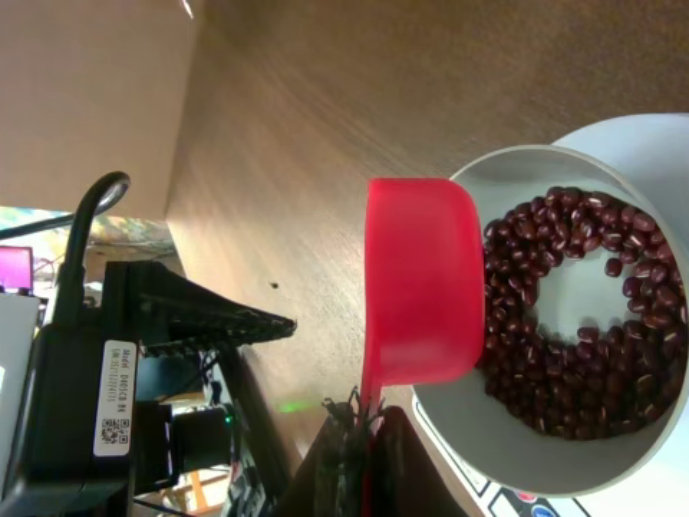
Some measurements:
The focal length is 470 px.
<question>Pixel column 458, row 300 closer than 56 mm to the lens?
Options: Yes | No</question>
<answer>No</answer>
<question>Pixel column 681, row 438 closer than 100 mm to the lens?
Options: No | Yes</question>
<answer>No</answer>
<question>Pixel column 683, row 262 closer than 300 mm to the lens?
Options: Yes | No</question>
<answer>Yes</answer>
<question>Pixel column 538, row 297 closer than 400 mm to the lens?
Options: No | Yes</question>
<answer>Yes</answer>
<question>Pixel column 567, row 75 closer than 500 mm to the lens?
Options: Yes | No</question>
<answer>Yes</answer>
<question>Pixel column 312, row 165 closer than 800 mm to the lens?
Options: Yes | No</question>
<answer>Yes</answer>
